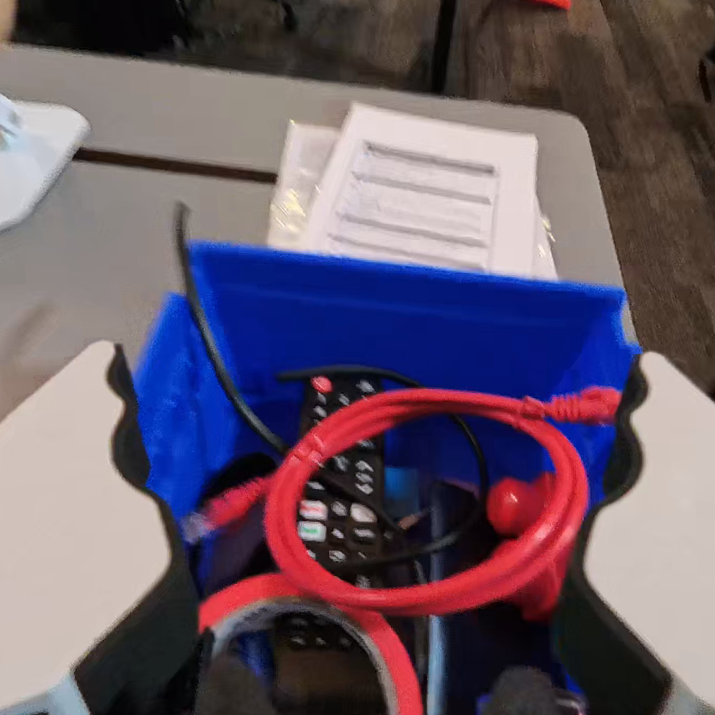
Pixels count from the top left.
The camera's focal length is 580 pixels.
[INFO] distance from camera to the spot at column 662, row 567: 0.072 meters
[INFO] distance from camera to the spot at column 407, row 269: 0.281 meters
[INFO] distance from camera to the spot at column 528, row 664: 0.250 meters
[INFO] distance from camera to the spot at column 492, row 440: 0.335 meters
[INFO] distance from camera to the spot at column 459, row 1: 2.604 meters
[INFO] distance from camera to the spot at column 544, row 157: 0.530 meters
